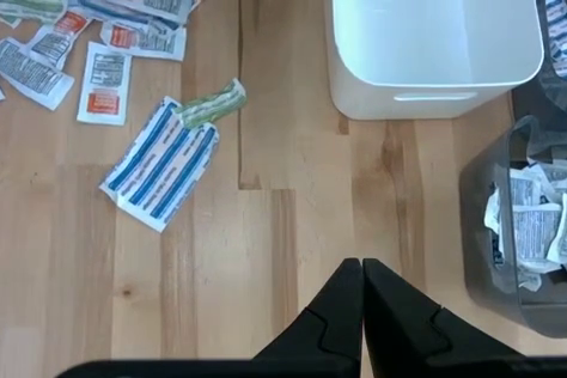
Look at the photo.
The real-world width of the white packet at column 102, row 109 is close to 3.3cm.
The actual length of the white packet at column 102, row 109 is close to 5.8cm.
